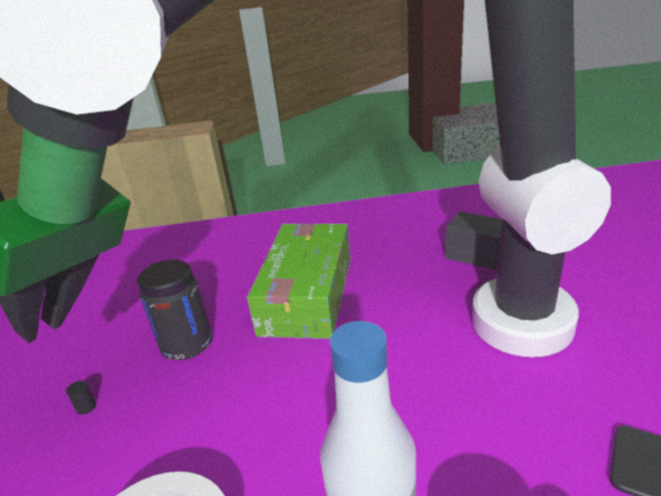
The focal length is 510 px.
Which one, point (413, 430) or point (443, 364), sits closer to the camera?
point (413, 430)

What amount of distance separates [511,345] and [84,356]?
50.7 cm

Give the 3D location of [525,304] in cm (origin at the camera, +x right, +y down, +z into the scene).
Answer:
(21.4, 6.2, 54.8)

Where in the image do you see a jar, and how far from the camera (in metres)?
(175,309), 0.569 metres

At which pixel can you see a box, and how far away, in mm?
(301, 282), 616 mm

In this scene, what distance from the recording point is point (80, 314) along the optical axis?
711 millimetres

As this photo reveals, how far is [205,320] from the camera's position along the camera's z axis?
1.999 ft

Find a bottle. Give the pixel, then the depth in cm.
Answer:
[367,454], 28.7 cm

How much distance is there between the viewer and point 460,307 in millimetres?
644

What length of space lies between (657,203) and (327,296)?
61.4cm

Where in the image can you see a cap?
(81, 397)

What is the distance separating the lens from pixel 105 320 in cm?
69.4

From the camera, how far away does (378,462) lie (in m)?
0.288

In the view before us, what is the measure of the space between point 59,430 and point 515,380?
0.479 m

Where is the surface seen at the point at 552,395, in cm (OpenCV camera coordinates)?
(22.8, 15.1, 50.9)

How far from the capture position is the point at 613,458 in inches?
17.10

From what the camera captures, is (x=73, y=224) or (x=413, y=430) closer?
(x=73, y=224)

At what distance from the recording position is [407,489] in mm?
307

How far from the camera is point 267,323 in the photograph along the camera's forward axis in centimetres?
62.0

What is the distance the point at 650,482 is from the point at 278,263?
1.484 feet

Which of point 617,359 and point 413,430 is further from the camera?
point 617,359
